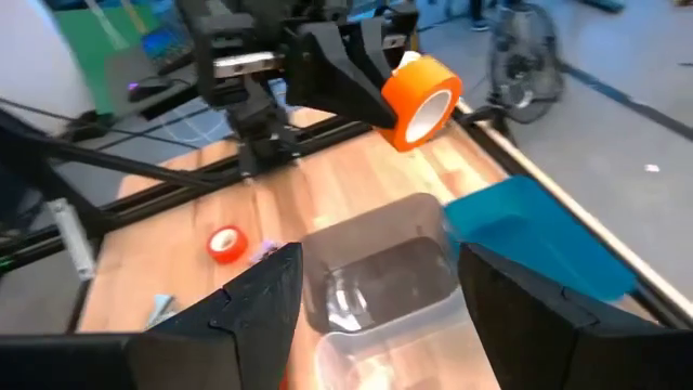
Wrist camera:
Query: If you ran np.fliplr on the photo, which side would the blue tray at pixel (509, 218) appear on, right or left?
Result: left
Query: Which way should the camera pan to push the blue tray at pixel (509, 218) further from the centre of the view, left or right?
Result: left
